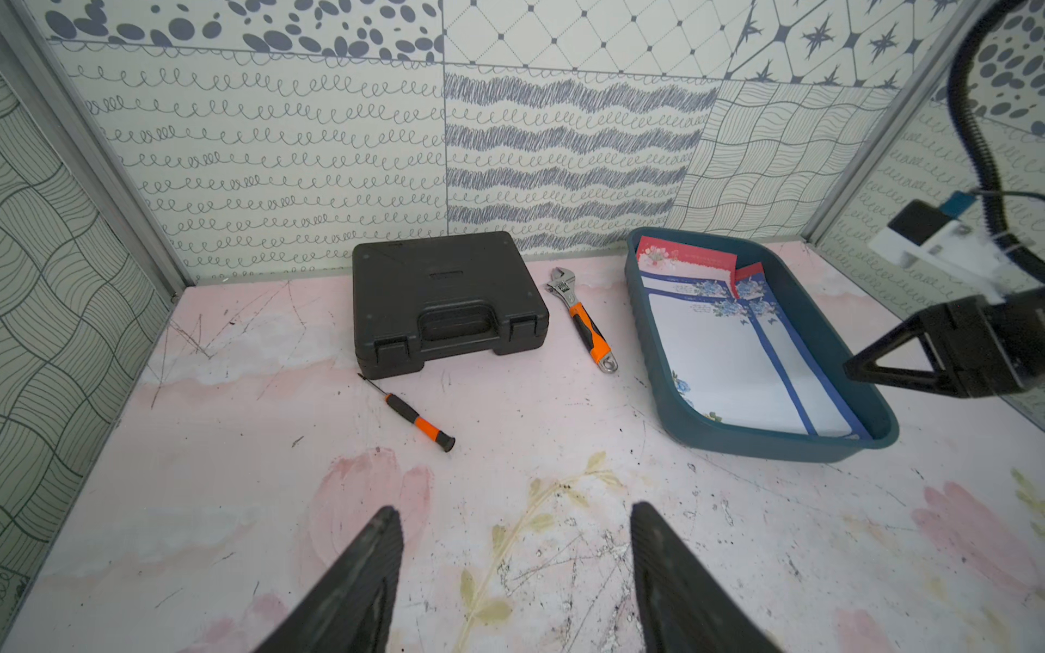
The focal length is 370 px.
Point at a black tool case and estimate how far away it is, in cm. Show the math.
Pixel: (444, 295)
Edge pixels: (353, 312), (540, 296)
Apparent size = √((540 − 353)² + (312 − 296)²) = 188 px
Physical size ≈ 22.3 cm
Distance from the camera = focal length × physical size ÷ apparent size = 370 × 22.3 ÷ 188 = 43.9 cm
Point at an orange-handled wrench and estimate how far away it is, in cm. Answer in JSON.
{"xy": [564, 277], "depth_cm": 58.5}
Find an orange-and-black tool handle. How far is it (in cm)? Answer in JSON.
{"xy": [397, 404], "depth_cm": 40.3}
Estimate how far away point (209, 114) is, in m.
0.417
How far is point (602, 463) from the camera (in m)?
0.393
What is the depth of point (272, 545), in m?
0.313
